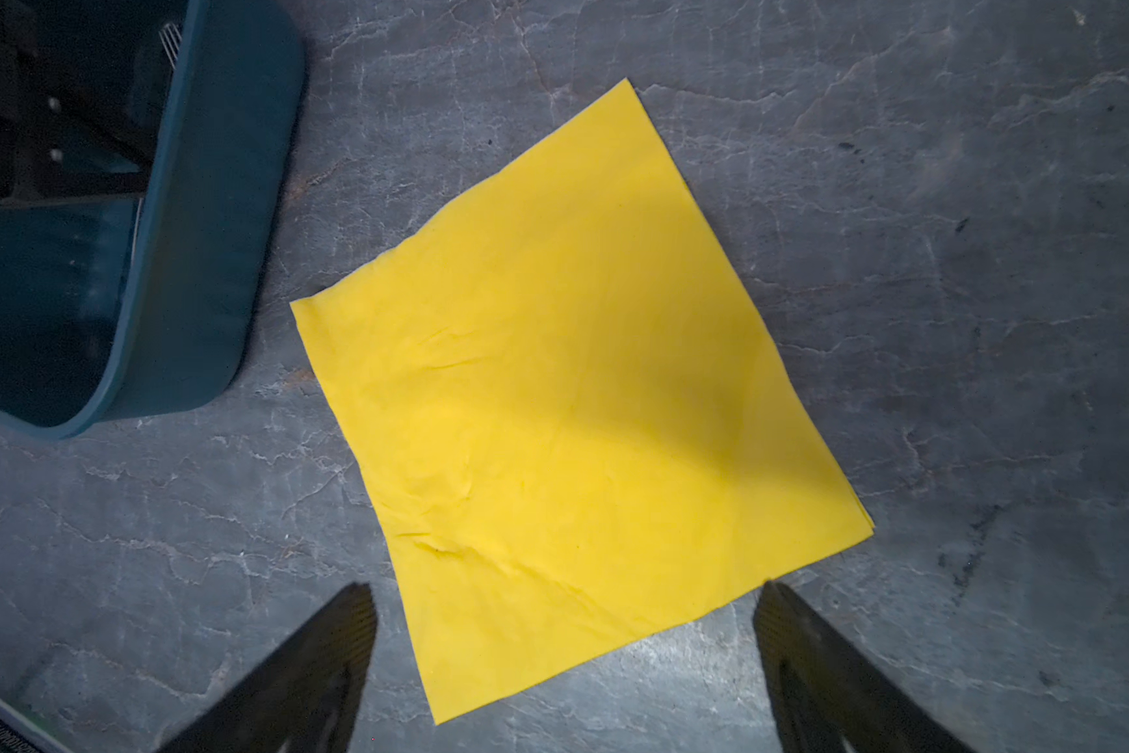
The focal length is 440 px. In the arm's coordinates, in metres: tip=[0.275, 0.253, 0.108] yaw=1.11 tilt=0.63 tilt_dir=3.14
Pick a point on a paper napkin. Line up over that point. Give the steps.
Paper napkin: at (575, 387)
Going straight down, the gripper lands at: (625, 506)
Error right in the picture ≈ -0.021 m
Error up in the picture ≈ 0.047 m
Picture right, in the arm's axes = (cos(yaw), sin(yaw)) = (cos(1.11), sin(1.11)) = (0.445, 0.896)
Picture up, in the arm's axes = (-sin(yaw), cos(yaw)) = (-0.896, 0.445)
Move = error right × picture right + error up × picture up = -0.021 × (0.445, 0.896) + 0.047 × (-0.896, 0.445) = (-0.051, 0.002) m
Goal = tip + move = (0.275, 0.253) + (-0.051, 0.002) = (0.224, 0.255) m
Distance to move = √((-0.051)² + 0.002²) = 0.051 m
Already lined up (within 0.02 m)? 0.051 ≥ 0.02, so no
